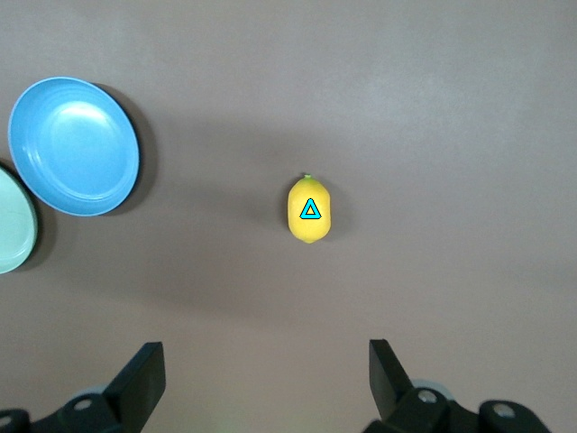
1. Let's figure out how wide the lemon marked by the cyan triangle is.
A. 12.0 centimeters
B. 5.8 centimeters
B. 5.8 centimeters
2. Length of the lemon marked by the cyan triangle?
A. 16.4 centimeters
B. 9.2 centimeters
B. 9.2 centimeters
